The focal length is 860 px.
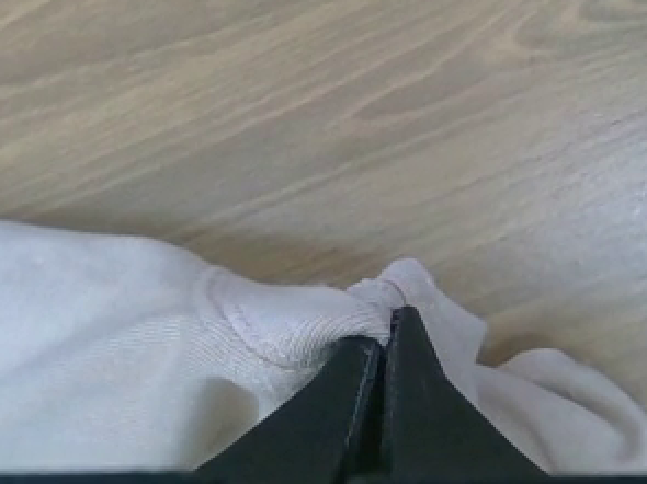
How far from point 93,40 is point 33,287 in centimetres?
9.8

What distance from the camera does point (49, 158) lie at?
0.320 m

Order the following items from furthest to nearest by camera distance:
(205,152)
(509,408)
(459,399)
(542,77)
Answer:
(205,152), (542,77), (509,408), (459,399)

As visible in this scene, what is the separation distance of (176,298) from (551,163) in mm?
124

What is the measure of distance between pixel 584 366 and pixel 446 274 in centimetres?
5.3

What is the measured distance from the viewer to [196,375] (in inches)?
10.01

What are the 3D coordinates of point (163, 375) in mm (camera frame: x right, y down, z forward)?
(-46, 39, 258)

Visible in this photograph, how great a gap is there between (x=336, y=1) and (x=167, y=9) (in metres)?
0.062

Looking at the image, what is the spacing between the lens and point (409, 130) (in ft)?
0.937

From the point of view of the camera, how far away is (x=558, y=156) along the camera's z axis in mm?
272

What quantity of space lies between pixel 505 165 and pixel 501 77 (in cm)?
2.9

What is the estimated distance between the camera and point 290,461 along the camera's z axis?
0.085 meters

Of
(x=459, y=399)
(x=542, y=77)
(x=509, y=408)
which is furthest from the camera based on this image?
(x=542, y=77)

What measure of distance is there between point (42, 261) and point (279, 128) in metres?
0.087

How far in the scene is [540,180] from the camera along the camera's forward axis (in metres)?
0.273

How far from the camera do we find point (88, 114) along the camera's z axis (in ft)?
1.042

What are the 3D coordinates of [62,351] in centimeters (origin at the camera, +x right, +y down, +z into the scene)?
(-7.7, 3.3, 26.9)

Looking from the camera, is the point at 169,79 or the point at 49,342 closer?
the point at 49,342

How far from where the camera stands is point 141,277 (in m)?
0.267

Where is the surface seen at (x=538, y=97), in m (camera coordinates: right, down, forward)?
(0.070, -0.047, 0.275)

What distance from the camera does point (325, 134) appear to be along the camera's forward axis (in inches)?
11.54

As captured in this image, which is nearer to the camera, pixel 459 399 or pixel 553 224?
pixel 459 399

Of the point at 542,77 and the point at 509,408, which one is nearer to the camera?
the point at 509,408
